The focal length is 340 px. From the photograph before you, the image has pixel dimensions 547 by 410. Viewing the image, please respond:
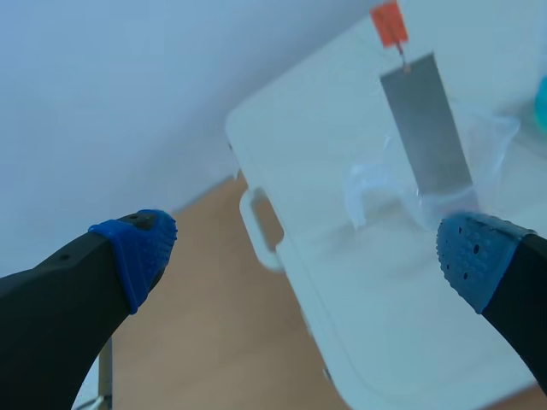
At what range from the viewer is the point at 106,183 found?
78.0cm

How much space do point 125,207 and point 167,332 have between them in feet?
1.11

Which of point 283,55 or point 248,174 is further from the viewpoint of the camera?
point 283,55

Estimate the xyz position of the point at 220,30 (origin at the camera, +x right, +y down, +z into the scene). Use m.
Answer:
(-0.110, -0.354, 0.650)

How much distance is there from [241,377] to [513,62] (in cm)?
59.7

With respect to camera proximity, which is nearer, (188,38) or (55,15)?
(55,15)

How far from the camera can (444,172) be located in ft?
0.96

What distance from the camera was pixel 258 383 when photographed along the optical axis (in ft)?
1.82

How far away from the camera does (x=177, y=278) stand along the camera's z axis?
763 mm

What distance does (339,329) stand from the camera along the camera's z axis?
306 millimetres

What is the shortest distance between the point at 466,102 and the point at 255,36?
17.95 inches

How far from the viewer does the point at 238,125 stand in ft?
1.88

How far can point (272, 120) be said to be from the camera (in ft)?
1.77

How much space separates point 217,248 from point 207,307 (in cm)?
13.7

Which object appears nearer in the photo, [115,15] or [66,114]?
[115,15]

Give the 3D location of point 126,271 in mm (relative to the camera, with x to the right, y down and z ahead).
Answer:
(-40, 16, 90)

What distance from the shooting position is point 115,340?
0.74 m

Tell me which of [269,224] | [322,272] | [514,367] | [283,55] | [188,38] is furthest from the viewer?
[283,55]

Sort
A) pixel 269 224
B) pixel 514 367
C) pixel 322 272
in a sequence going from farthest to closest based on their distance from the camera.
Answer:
1. pixel 269 224
2. pixel 322 272
3. pixel 514 367

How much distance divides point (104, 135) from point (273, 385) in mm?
593

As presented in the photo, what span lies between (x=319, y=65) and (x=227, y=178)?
0.41 meters

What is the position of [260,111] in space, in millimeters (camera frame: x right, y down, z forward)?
(-27, -170, 569)

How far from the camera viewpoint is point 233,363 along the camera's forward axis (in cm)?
59.2
